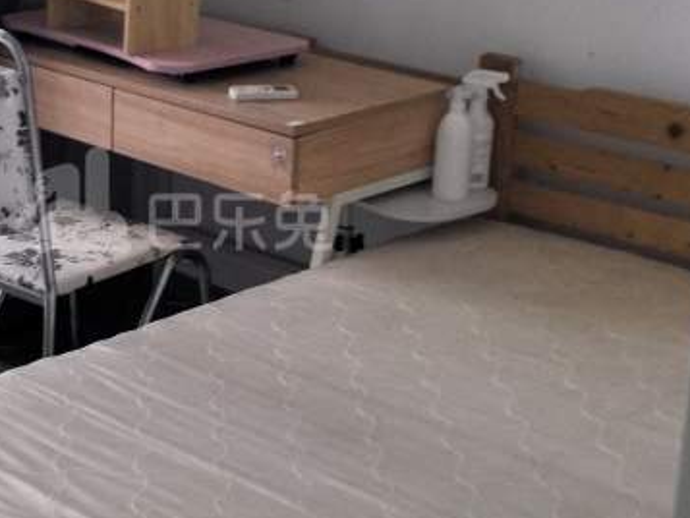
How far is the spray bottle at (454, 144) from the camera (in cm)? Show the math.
Endpoints: (458, 85), (453, 202)
Actual span ≈ 23.2 cm
Span in the image = √((458 − 453)² + (202 − 85)²) = 117 px
Focal length ≈ 1610 px
Depth = focal length × actual span / span in the image = 1610 × 23.2 / 117 = 319.2 cm
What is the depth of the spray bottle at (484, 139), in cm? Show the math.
Endpoints: (493, 67), (470, 196)
Actual span ≈ 26.6 cm
Span in the image = √((493 − 470)² + (196 − 67)²) = 131 px
Depth = focal length × actual span / span in the image = 1610 × 26.6 / 131 = 326.9 cm
